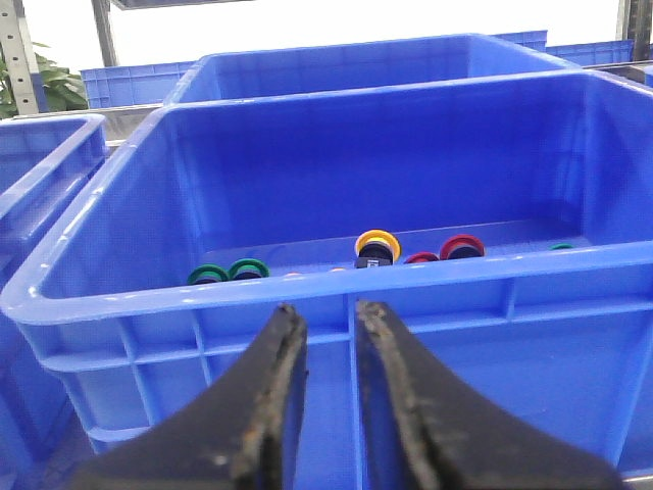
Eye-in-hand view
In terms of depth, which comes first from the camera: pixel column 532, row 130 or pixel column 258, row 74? Pixel column 532, row 130, by the look of it.
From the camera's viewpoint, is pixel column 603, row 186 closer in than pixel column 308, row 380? No
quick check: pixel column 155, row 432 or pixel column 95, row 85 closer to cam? Pixel column 155, row 432 is in front.
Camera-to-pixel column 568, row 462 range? Somewhere near 61 mm.
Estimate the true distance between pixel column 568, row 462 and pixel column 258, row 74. About 780 mm.
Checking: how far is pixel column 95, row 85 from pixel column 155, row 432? I'd say 1589 mm.
